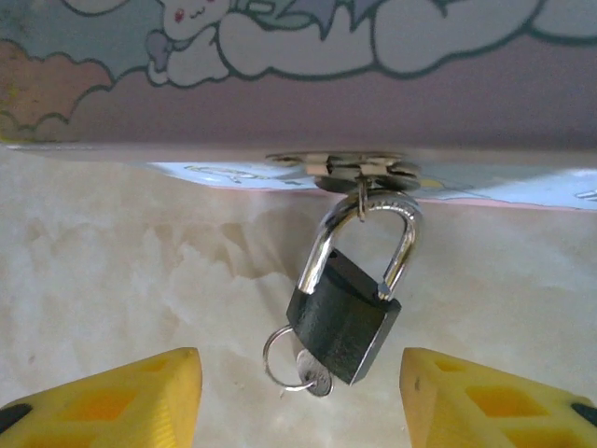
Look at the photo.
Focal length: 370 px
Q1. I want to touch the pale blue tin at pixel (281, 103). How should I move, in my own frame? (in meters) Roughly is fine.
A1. Move the gripper 0.00m left, 0.07m up and 0.01m back.

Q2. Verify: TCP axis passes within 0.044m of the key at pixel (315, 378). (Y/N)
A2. Y.

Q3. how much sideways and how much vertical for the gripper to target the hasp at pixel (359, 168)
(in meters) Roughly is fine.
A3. Move 0.01m right and 0.05m up.

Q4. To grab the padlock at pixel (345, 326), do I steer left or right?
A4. Easy: right.

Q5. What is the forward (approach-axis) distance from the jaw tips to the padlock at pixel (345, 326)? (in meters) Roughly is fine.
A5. 0.01m forward.

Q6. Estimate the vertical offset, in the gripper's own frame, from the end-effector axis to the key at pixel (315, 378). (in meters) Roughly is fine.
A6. For the arm to point straight at the key at pixel (315, 378), its up/down shift in the gripper's own frame is 0.03m down.

